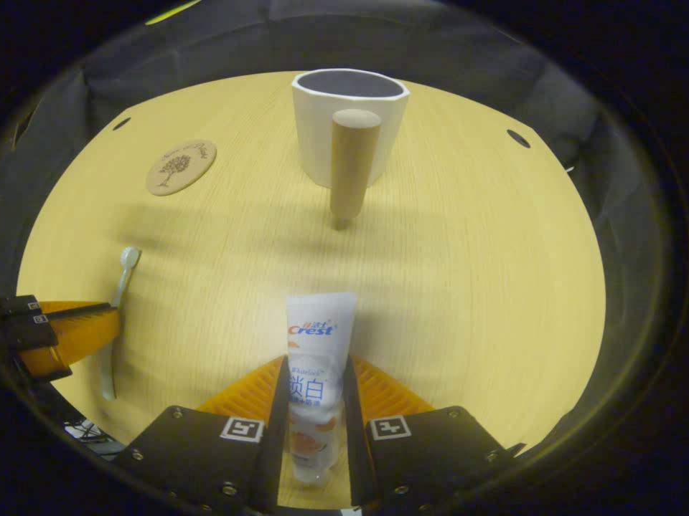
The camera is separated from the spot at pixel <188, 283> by 143 millimeters.
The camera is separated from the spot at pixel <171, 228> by 158 millimeters.
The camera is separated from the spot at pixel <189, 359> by 123 millimeters.
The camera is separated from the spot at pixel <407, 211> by 180 millimeters.
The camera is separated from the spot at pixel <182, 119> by 222 millimeters.
